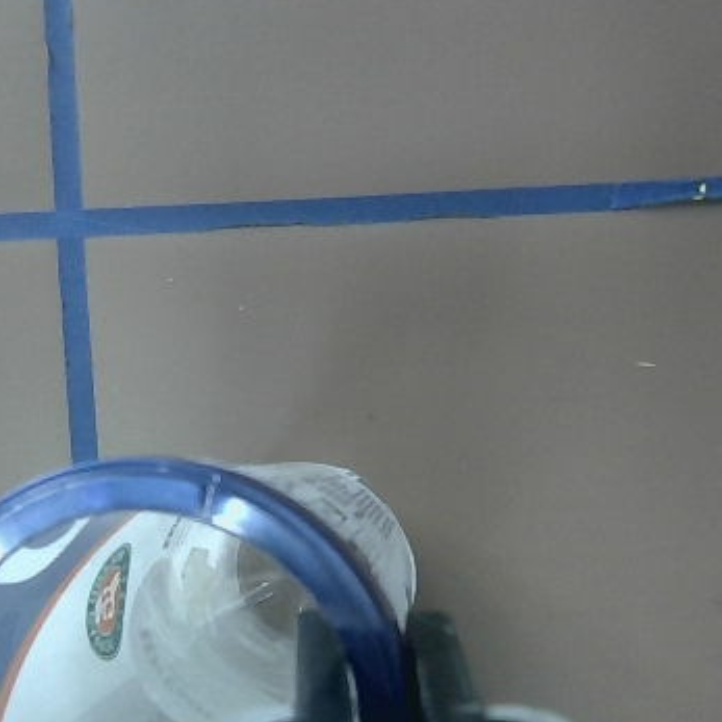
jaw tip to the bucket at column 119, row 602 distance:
5.6 centimetres
